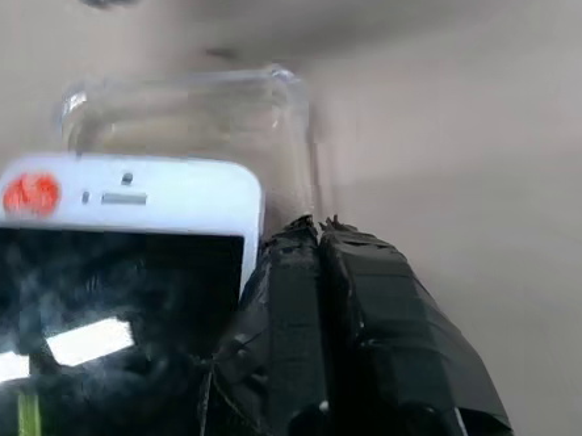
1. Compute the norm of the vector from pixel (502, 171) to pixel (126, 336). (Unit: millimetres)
Approximately 88 mm.
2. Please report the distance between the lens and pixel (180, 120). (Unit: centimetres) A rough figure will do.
Approximately 13 cm.
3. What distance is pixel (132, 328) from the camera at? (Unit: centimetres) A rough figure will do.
Approximately 9 cm.
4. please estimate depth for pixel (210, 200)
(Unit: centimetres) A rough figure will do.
Approximately 10 cm.
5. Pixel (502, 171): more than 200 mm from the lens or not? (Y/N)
N.
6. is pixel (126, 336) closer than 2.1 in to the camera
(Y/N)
N.
